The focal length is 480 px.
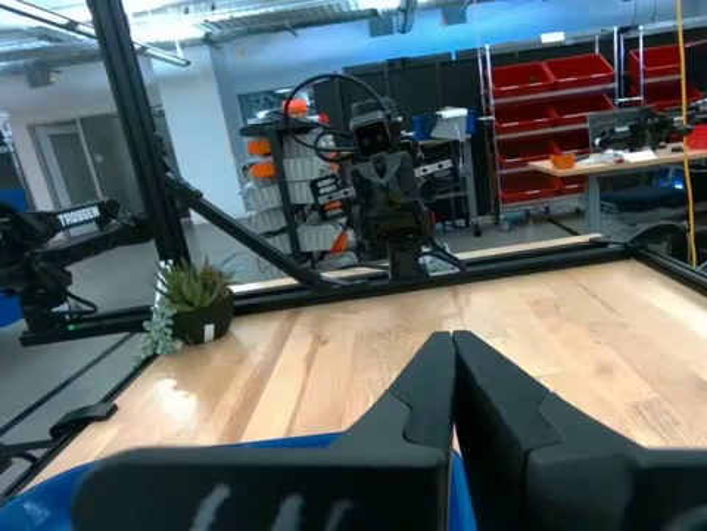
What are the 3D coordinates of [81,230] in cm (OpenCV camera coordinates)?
(-48.3, -6.2, 90.3)

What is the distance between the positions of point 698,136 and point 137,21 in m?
5.17

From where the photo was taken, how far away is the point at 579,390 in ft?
1.34

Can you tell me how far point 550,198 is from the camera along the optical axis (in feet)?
14.82

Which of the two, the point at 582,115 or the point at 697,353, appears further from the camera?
the point at 582,115

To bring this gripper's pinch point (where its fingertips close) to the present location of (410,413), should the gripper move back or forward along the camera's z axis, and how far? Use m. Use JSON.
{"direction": "back", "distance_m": 0.041}

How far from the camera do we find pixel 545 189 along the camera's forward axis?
451.1 cm

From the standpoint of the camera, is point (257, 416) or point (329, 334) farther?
point (329, 334)

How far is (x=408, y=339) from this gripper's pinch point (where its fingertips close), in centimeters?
48.0

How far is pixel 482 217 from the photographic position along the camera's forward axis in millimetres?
4666

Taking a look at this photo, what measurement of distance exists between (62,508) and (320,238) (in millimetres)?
2620

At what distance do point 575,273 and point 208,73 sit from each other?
528.5 centimetres

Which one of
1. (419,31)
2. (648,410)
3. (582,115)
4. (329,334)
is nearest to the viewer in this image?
(648,410)

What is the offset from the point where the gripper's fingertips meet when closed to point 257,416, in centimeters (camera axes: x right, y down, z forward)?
(-11.5, 12.9, 37.0)

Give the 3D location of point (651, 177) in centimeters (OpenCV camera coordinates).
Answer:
(212.8, -62.7, 318.3)

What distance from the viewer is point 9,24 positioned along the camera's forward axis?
488.4cm

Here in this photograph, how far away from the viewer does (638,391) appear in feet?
1.28

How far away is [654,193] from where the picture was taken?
299.5 cm

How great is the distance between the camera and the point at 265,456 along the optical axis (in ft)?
0.12

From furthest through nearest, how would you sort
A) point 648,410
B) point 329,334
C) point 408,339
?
point 329,334 → point 408,339 → point 648,410

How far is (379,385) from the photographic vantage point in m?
0.49

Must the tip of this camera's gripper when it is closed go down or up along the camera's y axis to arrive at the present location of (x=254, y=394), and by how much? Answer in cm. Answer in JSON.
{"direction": "down", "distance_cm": 11.9}

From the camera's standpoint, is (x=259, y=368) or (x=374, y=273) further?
(x=374, y=273)

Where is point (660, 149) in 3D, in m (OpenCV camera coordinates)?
(1.748, -0.660, 2.533)

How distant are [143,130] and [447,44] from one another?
465.7 centimetres

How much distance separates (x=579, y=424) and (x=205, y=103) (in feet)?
18.68

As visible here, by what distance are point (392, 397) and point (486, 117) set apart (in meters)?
4.69
